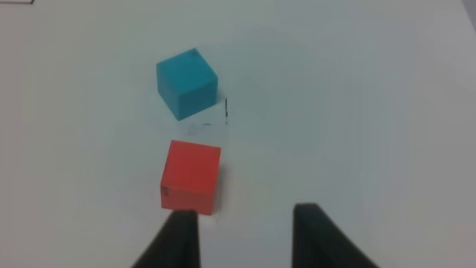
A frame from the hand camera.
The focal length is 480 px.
1. How far is the red cube at (190, 170) in front of your fingers, counting only the direction they point, in inches? Roughly is fine. Just the number.
9
2. How far are the fingers' ends from the cyan block at (187, 81), in inches? Roughly is fine. Just the number.
12
3. Camera view: the red cube at (190, 170) left or right of the gripper?
left
